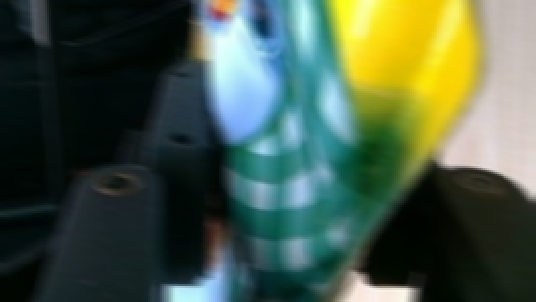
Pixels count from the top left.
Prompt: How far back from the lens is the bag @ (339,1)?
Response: 2.3 inches.

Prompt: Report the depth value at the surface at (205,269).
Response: 3.4 inches.

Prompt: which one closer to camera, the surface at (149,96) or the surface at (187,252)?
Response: The surface at (187,252).

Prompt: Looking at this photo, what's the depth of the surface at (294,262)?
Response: 3.0 inches.

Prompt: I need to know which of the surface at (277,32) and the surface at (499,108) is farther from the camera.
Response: The surface at (499,108).

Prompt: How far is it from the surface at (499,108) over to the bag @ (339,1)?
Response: 7.4 inches.

